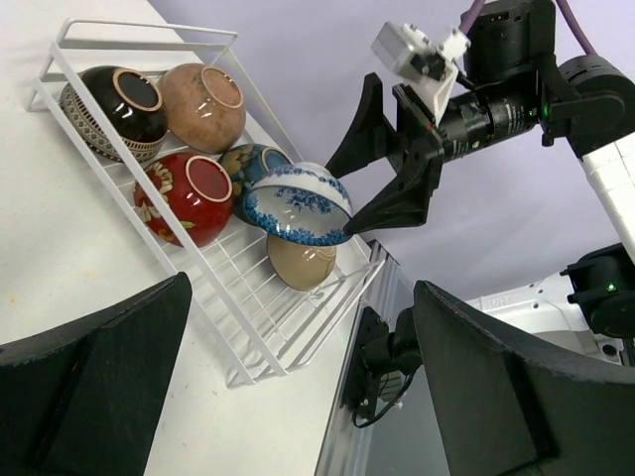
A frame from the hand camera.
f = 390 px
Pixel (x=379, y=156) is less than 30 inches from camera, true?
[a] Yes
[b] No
a
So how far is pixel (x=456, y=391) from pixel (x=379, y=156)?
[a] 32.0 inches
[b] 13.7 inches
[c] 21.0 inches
b
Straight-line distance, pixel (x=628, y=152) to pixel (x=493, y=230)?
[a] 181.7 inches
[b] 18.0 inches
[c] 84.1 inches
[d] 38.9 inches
b
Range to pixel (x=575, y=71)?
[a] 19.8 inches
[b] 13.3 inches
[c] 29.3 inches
b
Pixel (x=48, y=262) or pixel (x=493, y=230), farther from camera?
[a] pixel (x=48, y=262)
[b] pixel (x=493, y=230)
b
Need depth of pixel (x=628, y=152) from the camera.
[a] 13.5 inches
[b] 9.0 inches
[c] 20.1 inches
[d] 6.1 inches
a
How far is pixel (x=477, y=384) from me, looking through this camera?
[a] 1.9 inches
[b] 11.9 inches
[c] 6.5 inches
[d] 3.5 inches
d
